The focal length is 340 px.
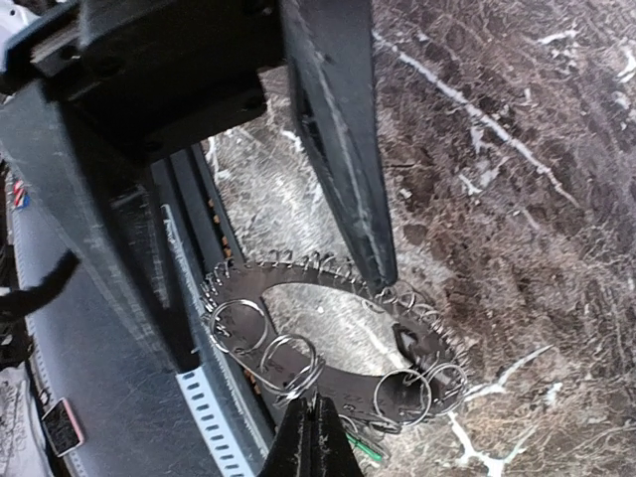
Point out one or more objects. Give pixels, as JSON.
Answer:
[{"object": "keyring", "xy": [355, 386]}]

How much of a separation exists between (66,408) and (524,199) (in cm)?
61.6

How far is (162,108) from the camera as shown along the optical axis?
95 millimetres

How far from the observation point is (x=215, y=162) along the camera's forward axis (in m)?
0.30

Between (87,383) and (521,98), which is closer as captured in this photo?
(521,98)

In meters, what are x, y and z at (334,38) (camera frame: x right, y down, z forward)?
(0.006, -0.044, 0.066)

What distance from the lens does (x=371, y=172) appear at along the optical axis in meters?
0.07

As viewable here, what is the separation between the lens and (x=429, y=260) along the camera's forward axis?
22.1cm

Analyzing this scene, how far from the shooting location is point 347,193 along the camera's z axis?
0.07 meters

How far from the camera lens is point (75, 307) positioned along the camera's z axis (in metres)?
0.38

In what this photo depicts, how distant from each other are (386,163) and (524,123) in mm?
108

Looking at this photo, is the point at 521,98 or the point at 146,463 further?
the point at 146,463

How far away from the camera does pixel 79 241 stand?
6.4 cm

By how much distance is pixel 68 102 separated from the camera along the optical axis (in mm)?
64

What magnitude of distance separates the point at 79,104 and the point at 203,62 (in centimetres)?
3.6

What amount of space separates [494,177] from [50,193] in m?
0.24

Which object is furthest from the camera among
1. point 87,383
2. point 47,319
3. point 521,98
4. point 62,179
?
point 47,319

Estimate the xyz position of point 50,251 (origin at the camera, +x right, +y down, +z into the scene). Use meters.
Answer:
(-0.399, 0.019, 0.422)
